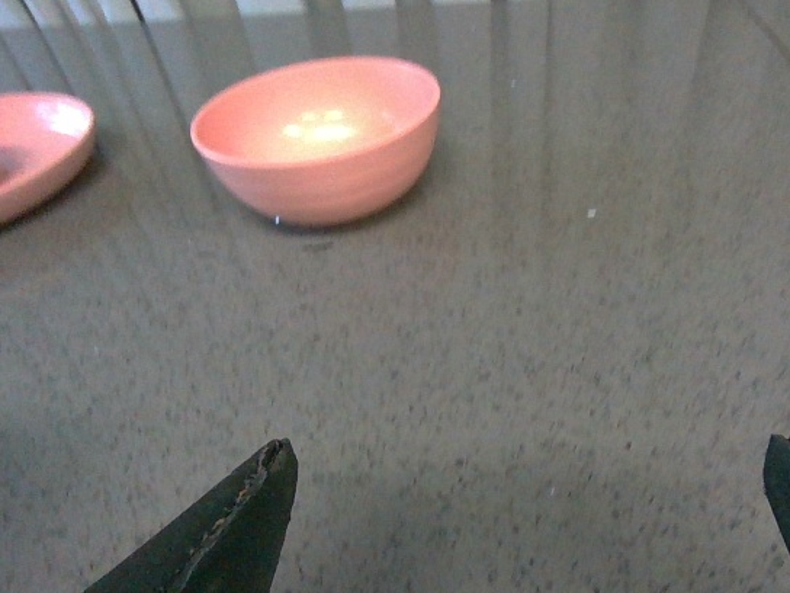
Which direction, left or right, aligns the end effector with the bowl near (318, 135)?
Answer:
left
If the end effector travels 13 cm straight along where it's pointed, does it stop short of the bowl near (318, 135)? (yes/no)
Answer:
yes
